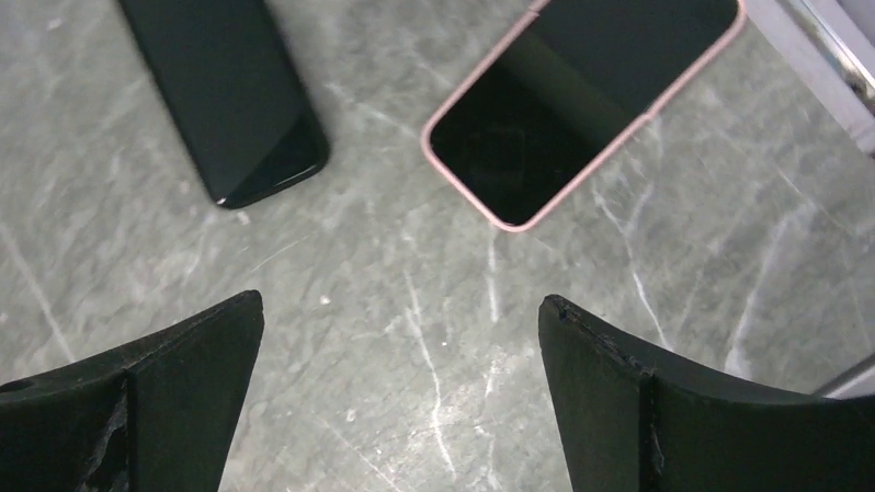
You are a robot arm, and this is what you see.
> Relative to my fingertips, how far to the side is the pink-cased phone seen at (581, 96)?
Estimate: 8.5 cm to the right.
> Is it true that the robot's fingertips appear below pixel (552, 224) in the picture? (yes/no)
Yes.
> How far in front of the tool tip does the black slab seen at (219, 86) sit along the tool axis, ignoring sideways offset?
14.5 cm more.
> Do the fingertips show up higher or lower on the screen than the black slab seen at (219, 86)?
The fingertips are lower in the photo.
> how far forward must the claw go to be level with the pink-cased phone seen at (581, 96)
12.3 cm along the approach axis.
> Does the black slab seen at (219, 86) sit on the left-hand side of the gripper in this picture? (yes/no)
yes
